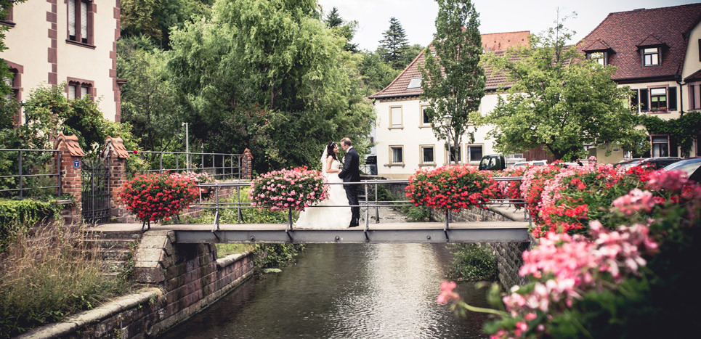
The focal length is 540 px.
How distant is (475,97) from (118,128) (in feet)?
66.7

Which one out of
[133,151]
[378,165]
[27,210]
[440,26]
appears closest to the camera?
[27,210]

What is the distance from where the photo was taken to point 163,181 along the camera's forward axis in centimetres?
1061

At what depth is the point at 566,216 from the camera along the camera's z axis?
6523 millimetres

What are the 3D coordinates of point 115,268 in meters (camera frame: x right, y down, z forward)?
(-4.52, 1.90, 10.42)

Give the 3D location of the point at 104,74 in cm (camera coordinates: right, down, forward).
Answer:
(-914, -353, 2008)

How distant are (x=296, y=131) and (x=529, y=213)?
16.6 m

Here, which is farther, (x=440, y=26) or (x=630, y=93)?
(x=440, y=26)

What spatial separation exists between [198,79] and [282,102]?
13.2ft

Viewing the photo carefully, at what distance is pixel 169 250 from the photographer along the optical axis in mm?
10867

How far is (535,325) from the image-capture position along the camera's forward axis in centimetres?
256

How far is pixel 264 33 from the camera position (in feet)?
78.7

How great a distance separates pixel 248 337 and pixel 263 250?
24.0 feet

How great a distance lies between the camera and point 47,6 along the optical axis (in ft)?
57.2

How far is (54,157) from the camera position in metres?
11.8

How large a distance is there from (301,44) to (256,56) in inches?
82.1

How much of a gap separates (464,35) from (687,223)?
29.1 metres

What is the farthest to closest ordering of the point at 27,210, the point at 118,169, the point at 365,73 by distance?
the point at 365,73
the point at 118,169
the point at 27,210

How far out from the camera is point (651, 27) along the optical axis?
126 feet

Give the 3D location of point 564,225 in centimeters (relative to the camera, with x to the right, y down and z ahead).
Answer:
(239, 63, 605)

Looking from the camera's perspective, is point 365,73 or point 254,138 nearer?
point 254,138

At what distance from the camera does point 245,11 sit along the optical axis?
937 inches

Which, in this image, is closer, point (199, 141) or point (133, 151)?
point (133, 151)
